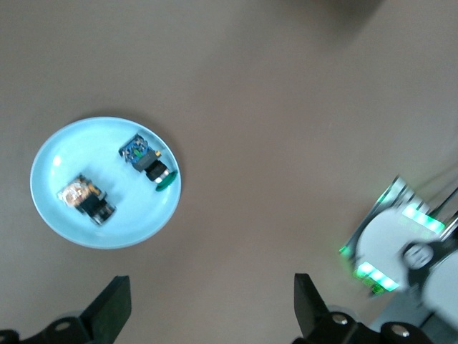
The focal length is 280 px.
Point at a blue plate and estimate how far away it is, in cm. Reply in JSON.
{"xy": [57, 150], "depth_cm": 34.9}
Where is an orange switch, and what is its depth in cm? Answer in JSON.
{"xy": [87, 200], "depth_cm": 35.6}
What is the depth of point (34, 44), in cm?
31.5
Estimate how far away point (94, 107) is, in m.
0.353
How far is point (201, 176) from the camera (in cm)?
42.8
